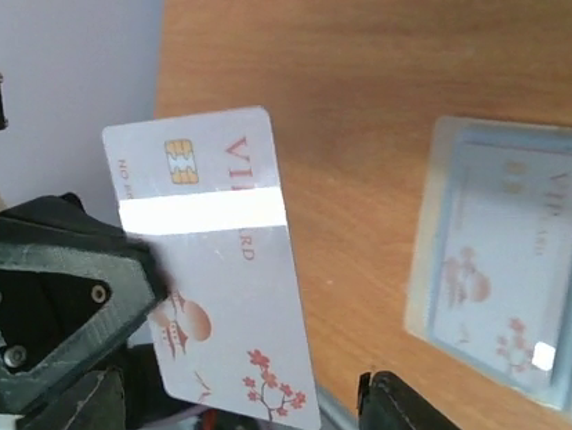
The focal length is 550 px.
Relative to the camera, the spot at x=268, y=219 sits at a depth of 128 millimetres.
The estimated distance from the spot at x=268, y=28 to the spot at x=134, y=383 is 294 millimetres.
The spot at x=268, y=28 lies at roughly 394 millimetres from the camera.
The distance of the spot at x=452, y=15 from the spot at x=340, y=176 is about 109 millimetres.
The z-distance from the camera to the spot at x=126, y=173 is 145 millimetres.
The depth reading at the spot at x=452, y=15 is 250 millimetres.
